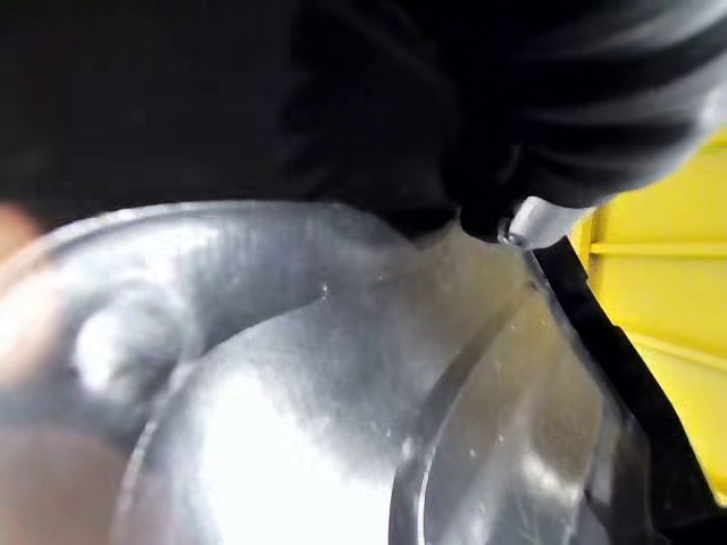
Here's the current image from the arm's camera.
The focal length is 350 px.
Seen from the camera, point (x=386, y=402) lies at a depth of 8.2 centimeters.
The camera sees point (x=312, y=450) at a depth of 6.8 centimeters.
Point (x=376, y=231) has a depth from the camera of 8.0 centimeters.
The estimated distance from point (x=376, y=231) to point (x=312, y=450) is 4.8 centimeters.
Between point (x=328, y=271) and point (x=649, y=502), the lens is nearest to point (x=328, y=271).
A string stretched from point (x=649, y=502) to point (x=503, y=313) would measure 7.8 centimeters.
Between point (x=392, y=31) and point (x=328, y=271), the distance is 4.5 centimeters.
